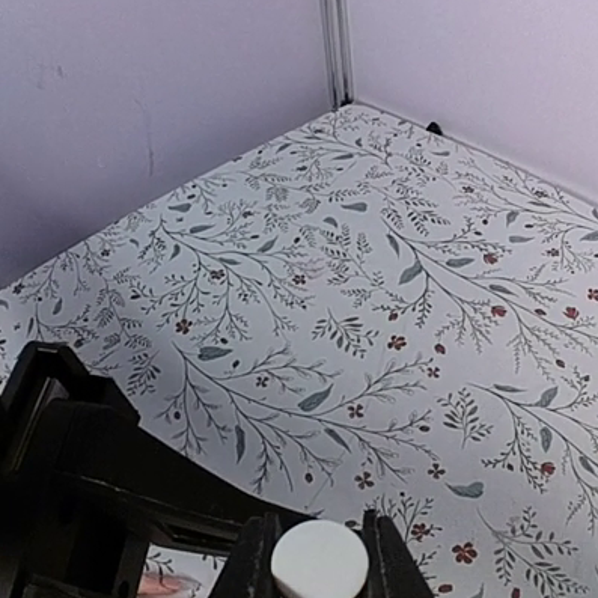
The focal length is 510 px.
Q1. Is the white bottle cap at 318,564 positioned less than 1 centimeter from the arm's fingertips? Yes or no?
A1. no

